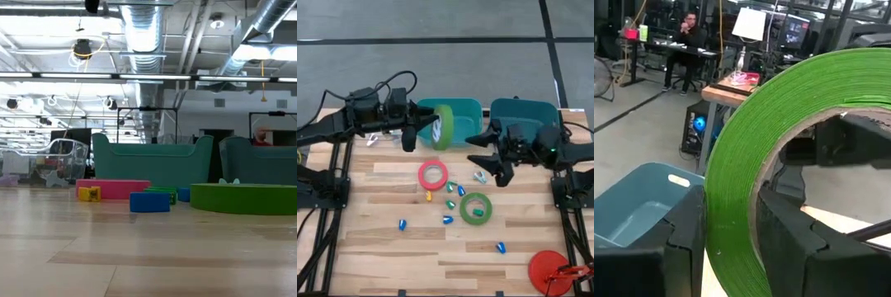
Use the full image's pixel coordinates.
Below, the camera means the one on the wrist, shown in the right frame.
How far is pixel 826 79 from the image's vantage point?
3.91 inches

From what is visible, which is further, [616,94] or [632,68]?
[632,68]

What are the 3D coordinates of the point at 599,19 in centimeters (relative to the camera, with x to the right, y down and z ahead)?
(-256.5, -231.0, 451.1)

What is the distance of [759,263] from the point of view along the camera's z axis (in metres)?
0.103

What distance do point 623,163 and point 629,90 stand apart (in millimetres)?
2150

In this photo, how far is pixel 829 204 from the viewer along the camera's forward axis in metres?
2.240

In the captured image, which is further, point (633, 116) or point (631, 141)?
point (633, 116)

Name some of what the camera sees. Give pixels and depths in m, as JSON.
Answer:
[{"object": "person", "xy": [689, 21], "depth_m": 3.658}]

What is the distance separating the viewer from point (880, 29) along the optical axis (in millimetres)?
289

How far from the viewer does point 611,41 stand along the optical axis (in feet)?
15.078

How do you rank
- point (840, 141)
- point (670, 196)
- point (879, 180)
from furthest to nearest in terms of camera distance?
point (879, 180)
point (670, 196)
point (840, 141)

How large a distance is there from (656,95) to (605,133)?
156.4cm

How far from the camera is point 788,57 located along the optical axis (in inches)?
122.00

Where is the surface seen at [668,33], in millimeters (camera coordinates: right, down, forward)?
(-1109, -1728, 3907)

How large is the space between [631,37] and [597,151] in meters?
2.226

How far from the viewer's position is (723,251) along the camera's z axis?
10.2 centimetres

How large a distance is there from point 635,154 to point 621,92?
6.161 ft

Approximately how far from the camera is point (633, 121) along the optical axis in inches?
117.42
